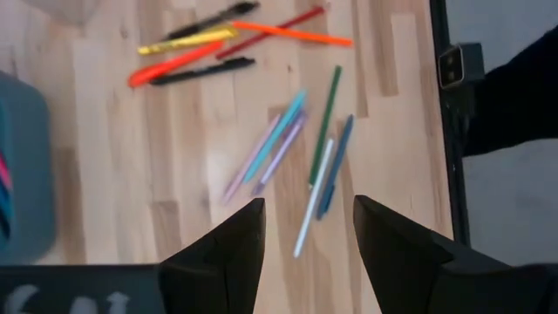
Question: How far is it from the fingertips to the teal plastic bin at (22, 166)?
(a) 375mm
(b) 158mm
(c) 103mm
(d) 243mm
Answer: (a)

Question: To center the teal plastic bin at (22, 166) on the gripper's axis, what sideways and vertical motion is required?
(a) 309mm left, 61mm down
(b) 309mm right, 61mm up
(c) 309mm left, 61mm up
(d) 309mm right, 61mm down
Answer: (a)

